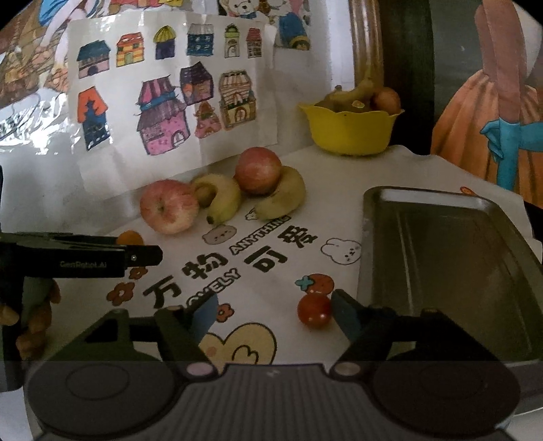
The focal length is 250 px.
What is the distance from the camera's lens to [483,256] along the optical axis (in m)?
0.197

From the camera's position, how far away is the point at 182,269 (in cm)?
22.9

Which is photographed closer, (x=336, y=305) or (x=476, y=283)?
(x=336, y=305)

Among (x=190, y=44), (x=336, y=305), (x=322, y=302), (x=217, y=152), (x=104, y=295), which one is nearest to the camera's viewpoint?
(x=336, y=305)

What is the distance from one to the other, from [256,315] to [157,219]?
15.8 cm

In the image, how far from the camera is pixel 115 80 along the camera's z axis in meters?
0.233

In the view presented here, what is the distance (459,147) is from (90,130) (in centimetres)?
87.1

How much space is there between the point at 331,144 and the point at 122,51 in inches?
15.79

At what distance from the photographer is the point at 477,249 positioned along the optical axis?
20.8cm

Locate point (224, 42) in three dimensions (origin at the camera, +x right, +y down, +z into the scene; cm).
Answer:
(-8.1, -31.9, 31.8)

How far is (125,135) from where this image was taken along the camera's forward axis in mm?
277

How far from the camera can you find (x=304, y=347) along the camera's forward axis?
155mm

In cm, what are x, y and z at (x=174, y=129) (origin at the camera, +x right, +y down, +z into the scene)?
(-14.4, -15.6, 32.4)

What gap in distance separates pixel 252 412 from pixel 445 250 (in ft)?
0.830

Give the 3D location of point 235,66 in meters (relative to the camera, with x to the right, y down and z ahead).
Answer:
(-0.065, -0.288, 0.354)

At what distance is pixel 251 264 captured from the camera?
0.757 feet

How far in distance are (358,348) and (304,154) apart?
481 millimetres

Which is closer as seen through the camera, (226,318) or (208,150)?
(226,318)

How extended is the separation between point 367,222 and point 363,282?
9.9cm

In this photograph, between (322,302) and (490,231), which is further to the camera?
(490,231)

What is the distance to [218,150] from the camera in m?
0.392

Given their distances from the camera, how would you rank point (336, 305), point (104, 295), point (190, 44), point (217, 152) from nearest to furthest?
point (336, 305) < point (104, 295) < point (190, 44) < point (217, 152)

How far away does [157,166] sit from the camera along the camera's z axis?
1.058 feet
